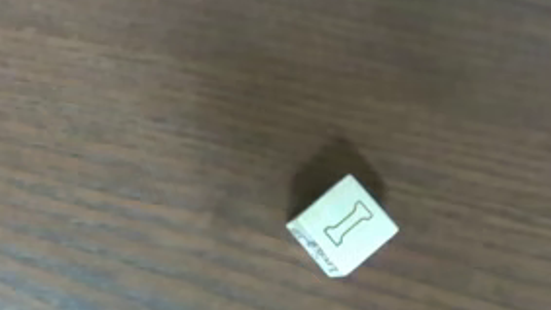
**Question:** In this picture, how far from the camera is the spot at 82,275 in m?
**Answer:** 0.275

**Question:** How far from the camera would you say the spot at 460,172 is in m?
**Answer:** 0.311

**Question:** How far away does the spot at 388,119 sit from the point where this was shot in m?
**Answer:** 0.312

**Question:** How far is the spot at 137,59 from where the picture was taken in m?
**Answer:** 0.300

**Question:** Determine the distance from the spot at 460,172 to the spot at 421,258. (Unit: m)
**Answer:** 0.044

